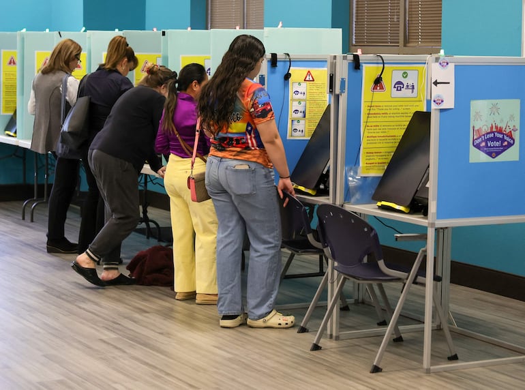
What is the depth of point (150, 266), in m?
8.807
